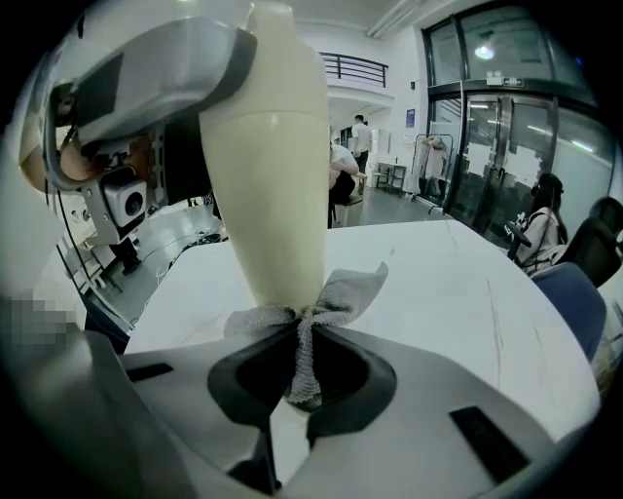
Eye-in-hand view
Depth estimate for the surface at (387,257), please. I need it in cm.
21.3 cm
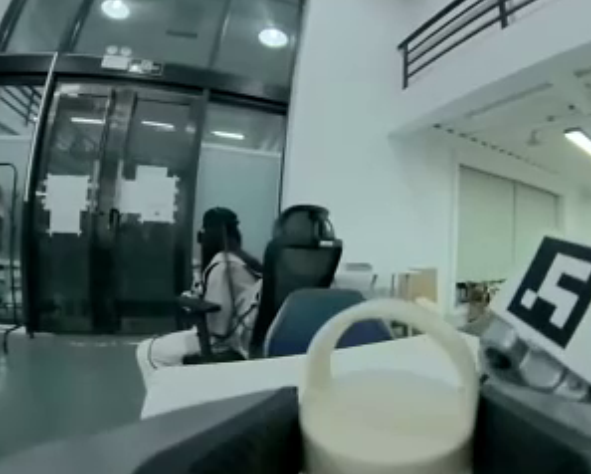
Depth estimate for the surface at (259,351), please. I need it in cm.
118.2 cm
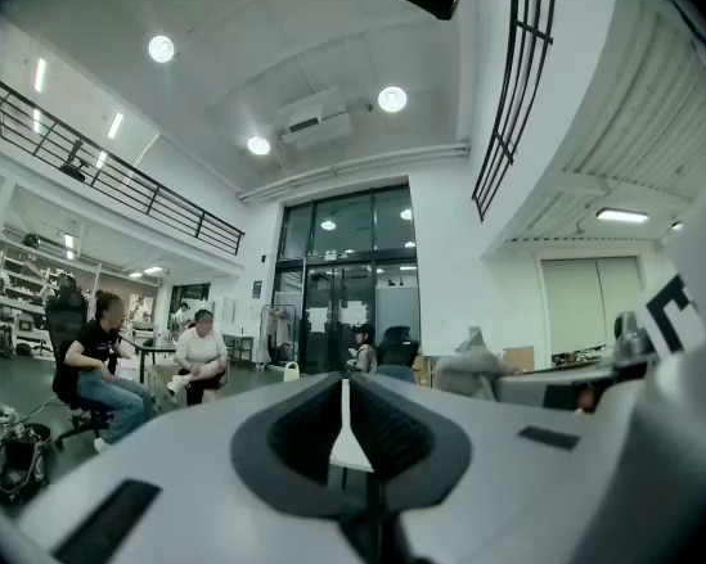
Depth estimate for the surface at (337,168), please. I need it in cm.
413.0 cm
